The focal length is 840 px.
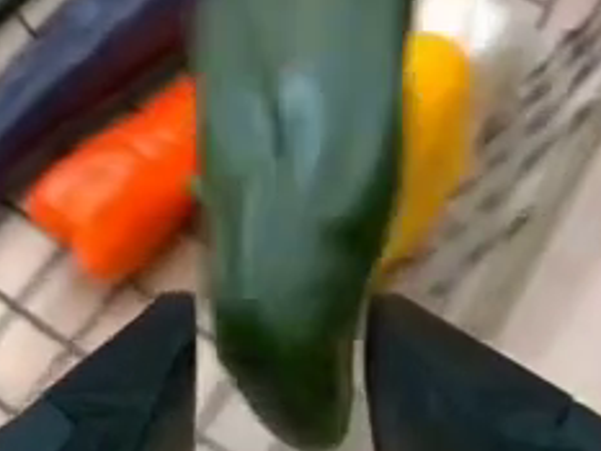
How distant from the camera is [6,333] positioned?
0.924ft

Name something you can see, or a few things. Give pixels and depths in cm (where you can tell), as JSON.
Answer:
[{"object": "carrot", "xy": [125, 186], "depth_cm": 26.8}, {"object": "green cucumber", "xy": [300, 60]}, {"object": "dark eggplant", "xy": [55, 70], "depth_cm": 28.0}]

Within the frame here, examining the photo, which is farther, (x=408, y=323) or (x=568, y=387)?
(x=568, y=387)

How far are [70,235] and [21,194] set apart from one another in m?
0.05

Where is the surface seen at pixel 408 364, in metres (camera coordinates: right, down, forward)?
(0.011, 0.015, 0.091)

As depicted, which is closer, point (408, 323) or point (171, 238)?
point (408, 323)

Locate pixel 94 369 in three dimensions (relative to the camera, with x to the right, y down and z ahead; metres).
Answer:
(-0.021, 0.014, 0.082)

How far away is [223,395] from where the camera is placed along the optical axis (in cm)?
27.5

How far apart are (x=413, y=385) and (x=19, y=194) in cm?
24.2

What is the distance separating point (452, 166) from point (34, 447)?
0.21 meters

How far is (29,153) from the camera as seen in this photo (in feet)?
0.94

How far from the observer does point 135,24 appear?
287 mm

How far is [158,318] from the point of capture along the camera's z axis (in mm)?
98

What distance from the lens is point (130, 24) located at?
0.29 metres

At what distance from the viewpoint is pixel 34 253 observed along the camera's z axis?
0.29 metres

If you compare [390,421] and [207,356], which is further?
[207,356]

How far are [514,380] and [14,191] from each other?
25.1 cm

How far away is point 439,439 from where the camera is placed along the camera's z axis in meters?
0.08
